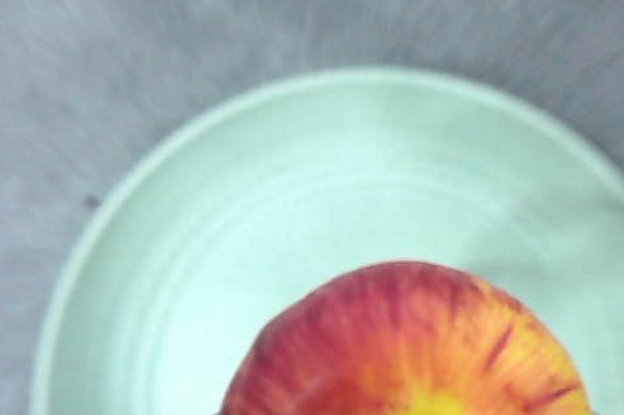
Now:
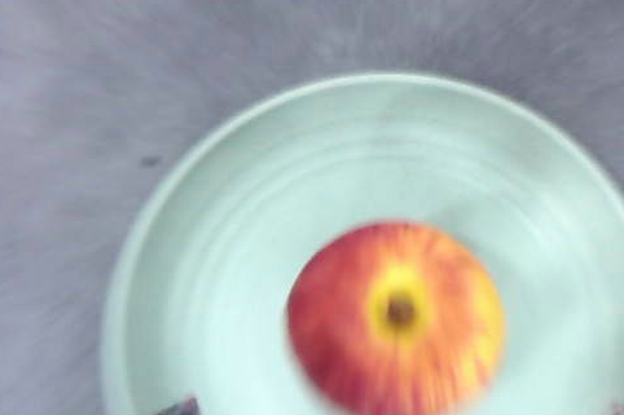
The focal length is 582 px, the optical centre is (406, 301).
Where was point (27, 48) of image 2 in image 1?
out of view
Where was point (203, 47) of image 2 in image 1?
[142, 69]
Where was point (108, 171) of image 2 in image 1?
[49, 217]
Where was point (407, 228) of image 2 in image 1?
moved
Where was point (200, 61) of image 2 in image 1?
[139, 86]
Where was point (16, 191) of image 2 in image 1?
out of view
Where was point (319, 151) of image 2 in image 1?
[274, 172]
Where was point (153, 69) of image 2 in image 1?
[90, 100]
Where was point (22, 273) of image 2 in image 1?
out of view
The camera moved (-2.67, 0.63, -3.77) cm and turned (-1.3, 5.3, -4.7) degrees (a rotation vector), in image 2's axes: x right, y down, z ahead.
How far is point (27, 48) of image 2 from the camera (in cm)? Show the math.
In image 1: out of view, so can't triangulate
Estimated depth: about 24.9 cm
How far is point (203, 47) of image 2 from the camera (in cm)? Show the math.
In image 1: (142, 69)
Lens distortion: small
With the camera's turn undone = (142, 69) rotated by (1.3, -5.3, 4.7) degrees = (93, 18)
Shift in x = 93 - 203 = -110 px
Pixels from centre = 93 - 406 = -313 px
Depth = (focal length * move right - pixels from centre * move ahead) / shift = (582 * (-2.67) - (-313) * (-3.77)) / (-110) = (-1553.94 - 1180.01) / (-110) = -2733.95 / (-110) = 24.9 cm
